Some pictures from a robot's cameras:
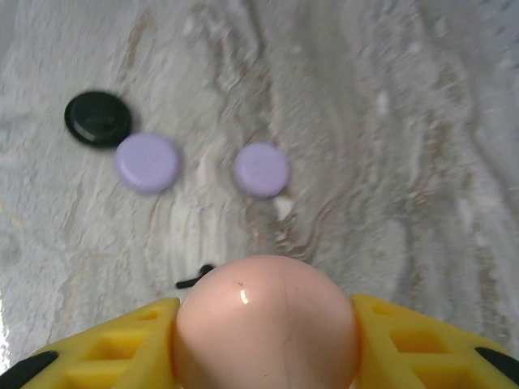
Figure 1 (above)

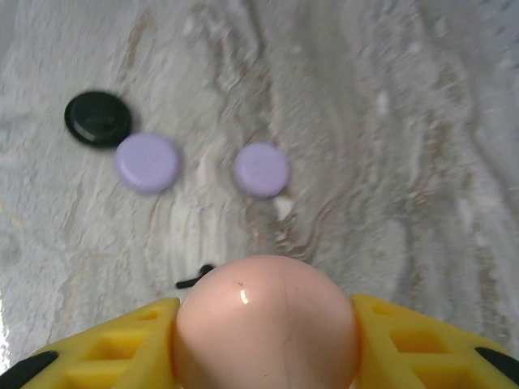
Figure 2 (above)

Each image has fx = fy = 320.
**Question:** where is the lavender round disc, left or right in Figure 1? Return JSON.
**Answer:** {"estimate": "left"}

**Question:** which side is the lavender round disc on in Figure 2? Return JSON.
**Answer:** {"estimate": "left"}

